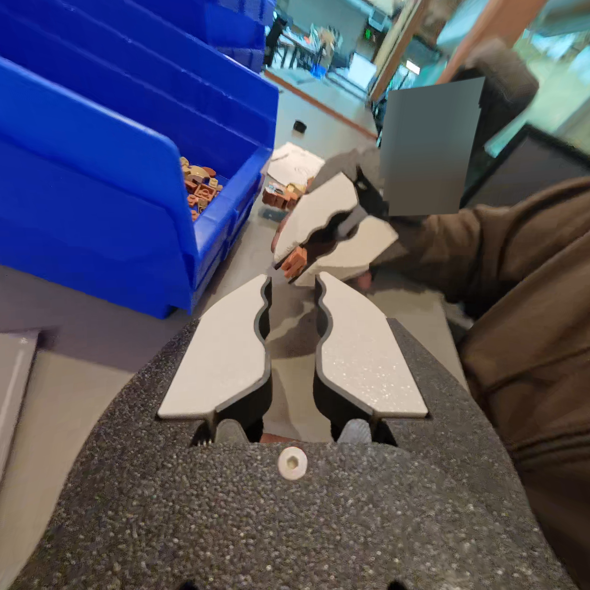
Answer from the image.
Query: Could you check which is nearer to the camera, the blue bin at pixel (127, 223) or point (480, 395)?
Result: Pretty sure it's the blue bin at pixel (127, 223).
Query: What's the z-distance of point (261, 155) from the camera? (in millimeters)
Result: 248 mm, roughly.
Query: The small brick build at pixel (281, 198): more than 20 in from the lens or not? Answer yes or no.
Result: no
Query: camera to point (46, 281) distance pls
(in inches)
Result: Looks like 6.4 in.
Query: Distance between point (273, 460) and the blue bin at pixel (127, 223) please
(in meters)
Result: Just about 0.115 m.
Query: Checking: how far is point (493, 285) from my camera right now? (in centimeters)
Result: About 33.3 cm from the camera.
